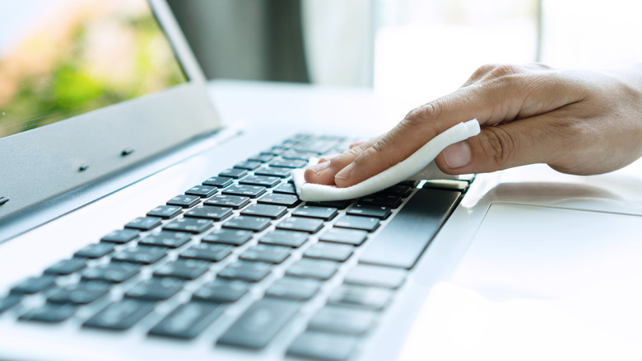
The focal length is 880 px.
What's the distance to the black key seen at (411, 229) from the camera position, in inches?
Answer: About 12.8 in.
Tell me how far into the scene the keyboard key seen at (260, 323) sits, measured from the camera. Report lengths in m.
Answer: It's 0.251 m away.
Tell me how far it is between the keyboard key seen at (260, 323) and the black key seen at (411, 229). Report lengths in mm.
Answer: Around 93 mm.
